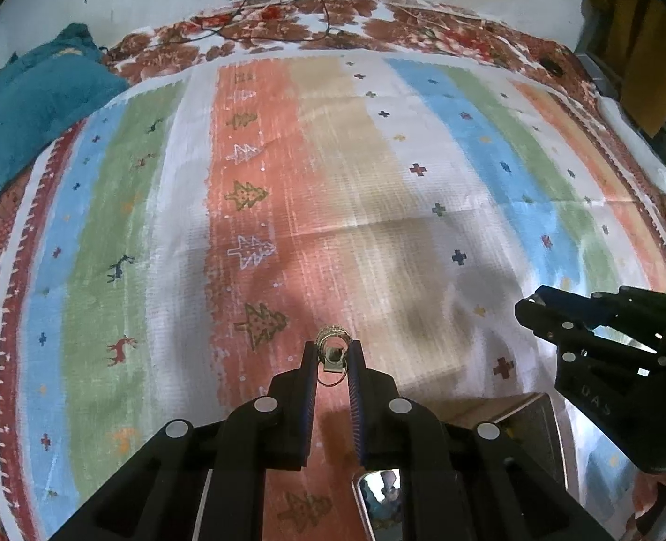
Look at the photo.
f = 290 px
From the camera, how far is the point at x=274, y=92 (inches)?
About 14.2 in.
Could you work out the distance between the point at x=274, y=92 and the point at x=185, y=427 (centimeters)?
About 43.2 cm.
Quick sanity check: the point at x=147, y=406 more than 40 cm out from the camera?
No.
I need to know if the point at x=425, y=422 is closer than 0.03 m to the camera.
No.
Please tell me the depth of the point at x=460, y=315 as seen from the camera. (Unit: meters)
About 0.232 m.
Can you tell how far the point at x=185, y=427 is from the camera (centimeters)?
About 6.0 cm.
